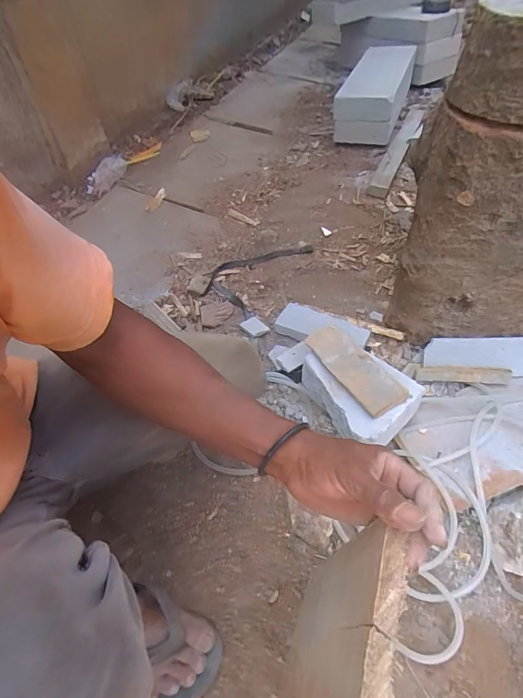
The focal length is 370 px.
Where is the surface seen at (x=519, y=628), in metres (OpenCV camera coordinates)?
(0.398, 0.430, 0.565)

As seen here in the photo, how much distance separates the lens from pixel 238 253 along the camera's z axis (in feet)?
3.44

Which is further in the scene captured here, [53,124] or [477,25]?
[53,124]

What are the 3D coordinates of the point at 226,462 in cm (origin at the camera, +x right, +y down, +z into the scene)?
(-6.2, 20.0, 64.7)

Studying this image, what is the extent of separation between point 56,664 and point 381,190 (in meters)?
1.21

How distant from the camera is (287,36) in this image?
1973 millimetres

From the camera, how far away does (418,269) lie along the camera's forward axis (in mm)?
645

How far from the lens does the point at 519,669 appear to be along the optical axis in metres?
0.57

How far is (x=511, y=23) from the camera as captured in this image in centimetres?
39.3

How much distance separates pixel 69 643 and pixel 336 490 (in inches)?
7.77

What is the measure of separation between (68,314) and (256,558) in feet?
1.53

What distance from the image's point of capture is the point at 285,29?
1.98 metres

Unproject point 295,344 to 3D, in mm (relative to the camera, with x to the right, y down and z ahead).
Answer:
(74, -9, 800)

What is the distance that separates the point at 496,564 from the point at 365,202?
0.94m

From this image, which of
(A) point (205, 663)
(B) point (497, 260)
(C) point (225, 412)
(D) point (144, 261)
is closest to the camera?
(C) point (225, 412)

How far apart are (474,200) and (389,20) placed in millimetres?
1410

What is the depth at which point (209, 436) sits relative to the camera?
355 millimetres

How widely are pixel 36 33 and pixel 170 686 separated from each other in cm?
137.1

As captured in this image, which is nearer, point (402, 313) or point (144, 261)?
point (402, 313)

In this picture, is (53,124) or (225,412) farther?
(53,124)

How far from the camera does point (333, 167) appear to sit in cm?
125.2

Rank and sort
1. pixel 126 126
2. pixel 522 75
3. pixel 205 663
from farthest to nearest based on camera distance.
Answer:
1. pixel 126 126
2. pixel 205 663
3. pixel 522 75

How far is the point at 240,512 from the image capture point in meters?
0.60
